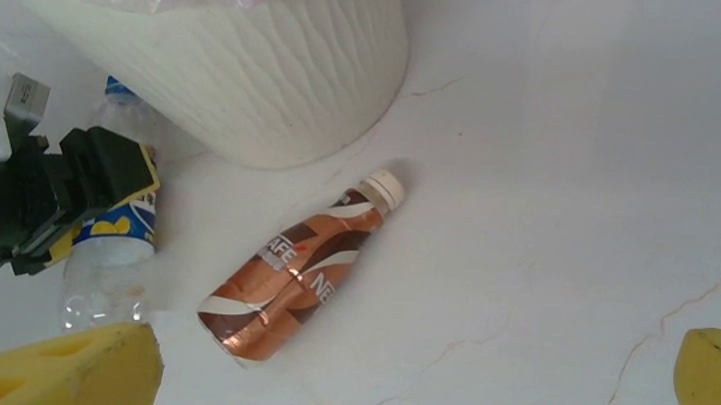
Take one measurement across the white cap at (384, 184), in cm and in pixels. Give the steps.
Actual size ~ 3.0 cm
Edge pixels: (373, 173), (401, 201)
Size in pixels = sqrt((401 - 373)**2 + (201 - 173)**2) = 40 px
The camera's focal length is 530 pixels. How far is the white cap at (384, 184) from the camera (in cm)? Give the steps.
Depth = focal length * actual size / size in pixels = 530 * 3.0 / 40 = 39.8 cm
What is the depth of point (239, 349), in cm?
32.7
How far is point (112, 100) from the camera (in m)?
0.472
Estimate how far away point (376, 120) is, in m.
0.443
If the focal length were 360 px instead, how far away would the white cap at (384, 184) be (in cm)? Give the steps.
Depth = focal length * actual size / size in pixels = 360 * 3.0 / 40 = 27.0 cm
